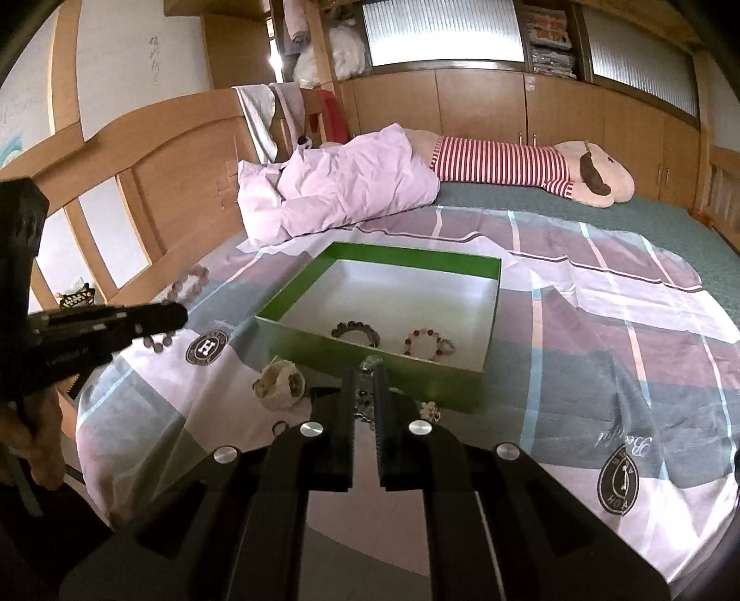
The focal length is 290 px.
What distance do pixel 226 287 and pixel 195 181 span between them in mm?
307

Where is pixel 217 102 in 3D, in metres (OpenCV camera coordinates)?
(-0.404, -0.538, 0.553)

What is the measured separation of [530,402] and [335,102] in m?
1.311

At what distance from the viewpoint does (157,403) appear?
0.317 meters

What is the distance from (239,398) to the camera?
1.056ft

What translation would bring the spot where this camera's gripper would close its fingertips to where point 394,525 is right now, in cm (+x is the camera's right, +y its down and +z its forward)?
(2.3, 15.7, 5.9)

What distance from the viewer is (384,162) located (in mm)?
710

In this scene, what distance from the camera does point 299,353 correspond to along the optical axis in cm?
33.9

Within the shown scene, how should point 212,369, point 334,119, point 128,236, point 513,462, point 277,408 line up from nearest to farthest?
point 513,462 → point 277,408 → point 212,369 → point 128,236 → point 334,119

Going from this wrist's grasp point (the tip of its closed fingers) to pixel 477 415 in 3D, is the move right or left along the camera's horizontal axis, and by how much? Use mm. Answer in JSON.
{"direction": "right", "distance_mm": 115}

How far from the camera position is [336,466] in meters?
0.069

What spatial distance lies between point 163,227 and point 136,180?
13.6 cm

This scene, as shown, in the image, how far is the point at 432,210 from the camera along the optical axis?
72.4cm

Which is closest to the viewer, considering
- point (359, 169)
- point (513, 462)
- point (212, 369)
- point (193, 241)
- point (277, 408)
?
point (513, 462)

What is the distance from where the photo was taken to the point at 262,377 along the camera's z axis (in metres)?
0.327

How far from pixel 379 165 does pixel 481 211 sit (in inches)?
11.79

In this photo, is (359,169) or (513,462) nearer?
(513,462)

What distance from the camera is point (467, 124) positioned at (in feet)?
3.248

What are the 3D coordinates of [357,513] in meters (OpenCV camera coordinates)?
(-0.007, 0.189, 0.201)

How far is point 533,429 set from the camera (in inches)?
9.18

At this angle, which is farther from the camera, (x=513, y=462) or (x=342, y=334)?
(x=342, y=334)

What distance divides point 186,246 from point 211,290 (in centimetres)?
15.7

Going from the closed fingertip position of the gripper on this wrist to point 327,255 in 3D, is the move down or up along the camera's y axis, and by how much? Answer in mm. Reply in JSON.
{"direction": "up", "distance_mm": 112}

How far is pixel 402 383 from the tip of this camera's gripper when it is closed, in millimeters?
166

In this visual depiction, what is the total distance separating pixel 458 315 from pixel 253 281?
0.405 metres

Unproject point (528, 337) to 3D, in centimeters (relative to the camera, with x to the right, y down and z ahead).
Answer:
(21.6, 4.9, 33.3)

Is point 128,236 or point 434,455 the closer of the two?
point 434,455
